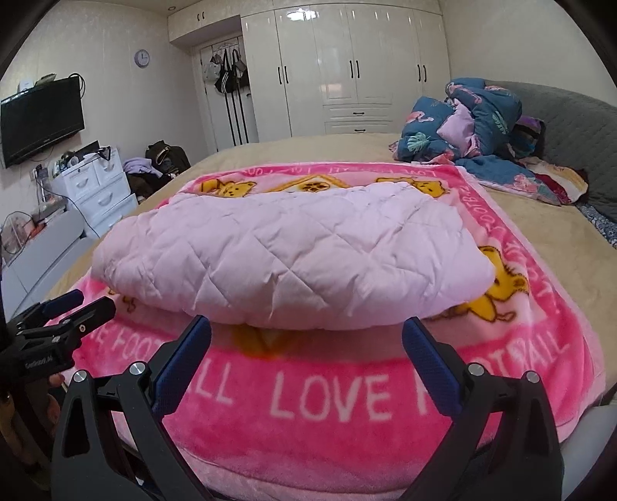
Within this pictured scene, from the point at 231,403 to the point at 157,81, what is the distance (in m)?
3.222

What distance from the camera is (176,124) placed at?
2392 millimetres

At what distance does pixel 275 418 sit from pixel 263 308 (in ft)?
0.381

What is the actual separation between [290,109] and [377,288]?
9.024 ft

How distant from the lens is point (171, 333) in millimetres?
281

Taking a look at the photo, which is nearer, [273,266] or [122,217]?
[273,266]

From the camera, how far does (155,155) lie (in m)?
1.855

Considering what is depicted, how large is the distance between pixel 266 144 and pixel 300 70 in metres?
1.369

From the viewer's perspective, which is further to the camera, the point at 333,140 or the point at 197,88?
the point at 197,88

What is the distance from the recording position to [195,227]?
0.305m

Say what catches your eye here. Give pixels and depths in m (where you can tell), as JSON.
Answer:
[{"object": "wall TV", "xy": [41, 117]}, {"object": "beige bed", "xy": [339, 147], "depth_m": 1.233}, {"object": "pale pink quilted garment", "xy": [293, 255], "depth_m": 0.250}]

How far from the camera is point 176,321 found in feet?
0.979

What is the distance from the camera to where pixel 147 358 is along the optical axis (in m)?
0.242

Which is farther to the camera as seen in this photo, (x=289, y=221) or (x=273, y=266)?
(x=289, y=221)

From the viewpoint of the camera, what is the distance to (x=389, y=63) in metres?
1.912

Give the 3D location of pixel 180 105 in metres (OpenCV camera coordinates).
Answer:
(-1.691, -1.979, 2.379)

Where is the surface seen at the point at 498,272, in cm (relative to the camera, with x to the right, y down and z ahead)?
(31.0, 3.2, 29.0)

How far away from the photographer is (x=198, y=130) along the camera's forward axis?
9.613 ft
